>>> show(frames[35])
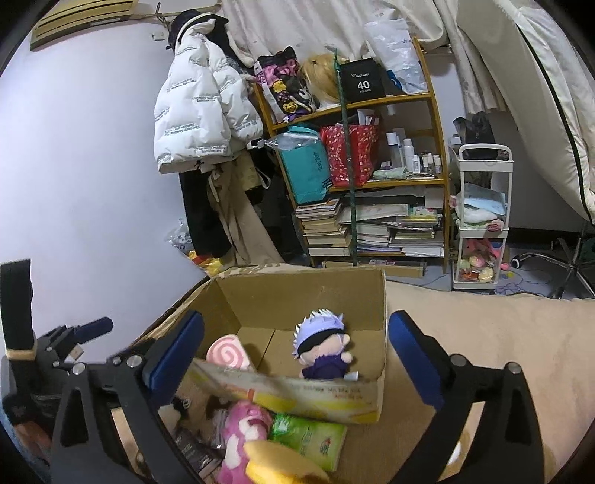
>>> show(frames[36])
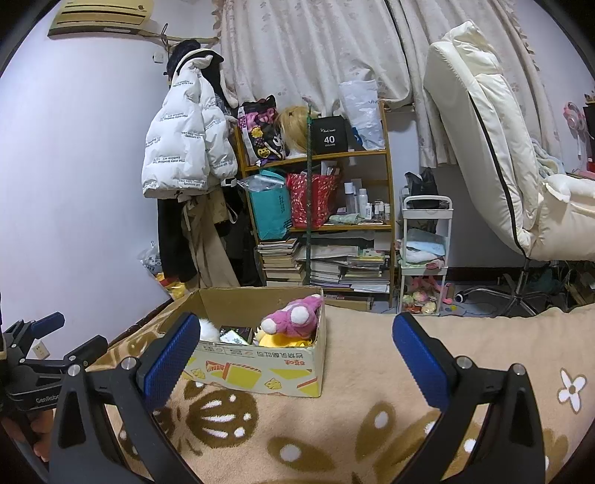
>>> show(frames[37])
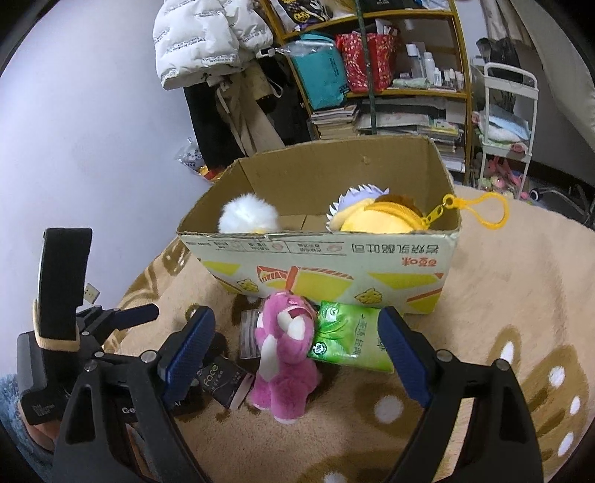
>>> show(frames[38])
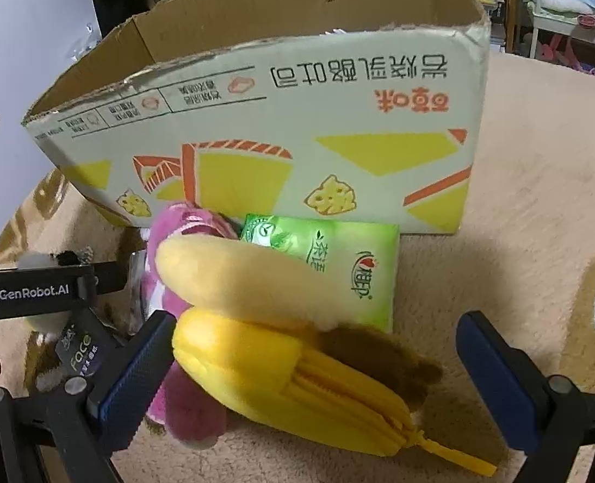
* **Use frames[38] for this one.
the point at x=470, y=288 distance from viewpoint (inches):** 5.9
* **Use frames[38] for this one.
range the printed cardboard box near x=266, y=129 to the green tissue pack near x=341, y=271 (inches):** 2.5
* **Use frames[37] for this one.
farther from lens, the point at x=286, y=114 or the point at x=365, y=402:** point at x=286, y=114
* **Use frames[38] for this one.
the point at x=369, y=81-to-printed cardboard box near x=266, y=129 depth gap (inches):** 1.1
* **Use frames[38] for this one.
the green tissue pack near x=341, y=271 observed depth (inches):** 5.4
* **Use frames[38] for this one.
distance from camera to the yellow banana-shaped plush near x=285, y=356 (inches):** 2.8
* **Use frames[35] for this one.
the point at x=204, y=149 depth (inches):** 27.4
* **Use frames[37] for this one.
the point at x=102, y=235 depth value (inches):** 32.6
